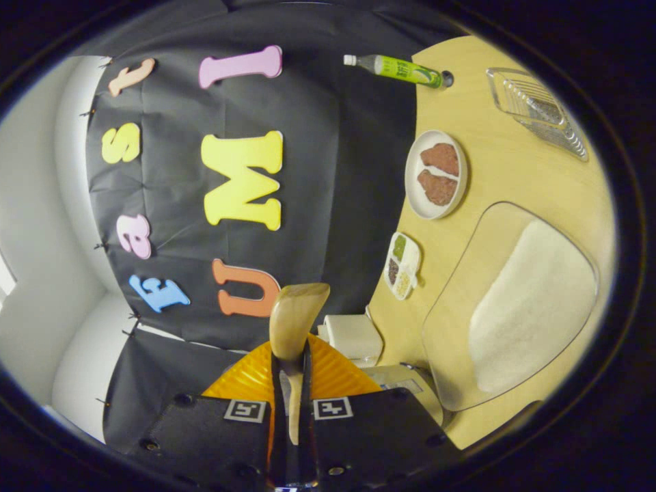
depth reading for the wooden spoon near (294, 320) = 0.10 m
the plate near (435, 174)-the point at (186, 325) closer to camera = the plate near (435, 174)
the point at (144, 160) or the point at (439, 176) in front = the point at (439, 176)
the wooden spoon near (294, 320) / the plate near (435, 174) distance = 0.50 m
